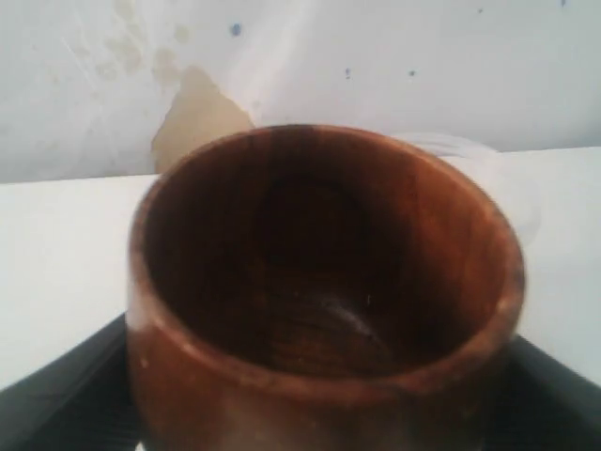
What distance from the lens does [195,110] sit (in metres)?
0.512

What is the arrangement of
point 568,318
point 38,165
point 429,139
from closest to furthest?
point 429,139
point 568,318
point 38,165

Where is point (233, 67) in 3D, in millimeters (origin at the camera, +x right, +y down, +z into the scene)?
(-70, -146, 493)

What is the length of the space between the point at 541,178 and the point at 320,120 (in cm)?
26.7

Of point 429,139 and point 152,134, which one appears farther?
point 152,134

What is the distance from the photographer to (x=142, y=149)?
1.722 ft

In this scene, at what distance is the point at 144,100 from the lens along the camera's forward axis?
492 mm

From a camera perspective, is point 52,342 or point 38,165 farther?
point 38,165

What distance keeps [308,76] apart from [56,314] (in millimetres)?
341

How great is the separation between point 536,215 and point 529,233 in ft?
0.125

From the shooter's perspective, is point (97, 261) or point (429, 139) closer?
point (429, 139)

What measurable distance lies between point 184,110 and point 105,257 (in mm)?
192

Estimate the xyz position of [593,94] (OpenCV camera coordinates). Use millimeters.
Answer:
(390, -147, 620)

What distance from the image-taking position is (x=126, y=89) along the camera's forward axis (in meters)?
0.481

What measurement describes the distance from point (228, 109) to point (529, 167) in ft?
1.197

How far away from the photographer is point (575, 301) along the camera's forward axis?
383mm

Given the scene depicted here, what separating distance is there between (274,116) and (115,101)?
171 mm

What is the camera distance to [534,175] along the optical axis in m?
0.549

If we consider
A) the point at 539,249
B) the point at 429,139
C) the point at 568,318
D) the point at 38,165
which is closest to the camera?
the point at 429,139

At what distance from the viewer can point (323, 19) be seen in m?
0.483

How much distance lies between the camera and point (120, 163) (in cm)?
52.8

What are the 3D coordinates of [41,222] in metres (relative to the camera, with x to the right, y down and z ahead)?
(-0.235, 0.016, 0.426)

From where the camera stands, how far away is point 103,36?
1.461 feet
